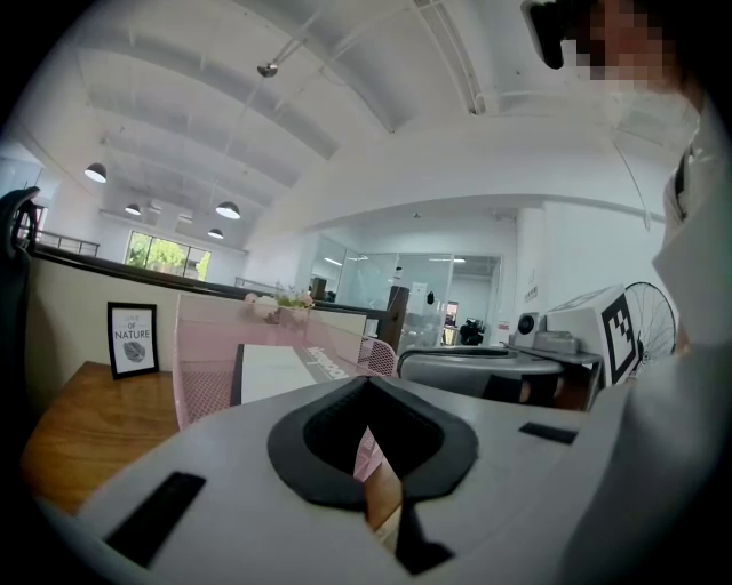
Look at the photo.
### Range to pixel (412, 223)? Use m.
3.70 m.

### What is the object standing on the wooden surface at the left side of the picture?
It is a black-framed print with a white background.

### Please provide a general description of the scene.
The image shows a bright, white-walled interior with a high ceiling, hanging lamps and glass partitions, viewed through a wide-angle lens. A grey and black gripper fills the foreground, with a wooden surface and a pink mesh object beyond it. A person is partly visible at the right, near a spoked wheel.

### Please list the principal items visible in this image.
Framed print, pink mesh object, flowers, pendant lamps, glass partitions, spoked wheel, person, gripper.

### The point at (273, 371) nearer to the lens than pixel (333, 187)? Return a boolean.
True

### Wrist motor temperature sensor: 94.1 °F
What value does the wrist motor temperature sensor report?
94.1 °F

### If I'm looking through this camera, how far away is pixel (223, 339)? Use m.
0.28 m.

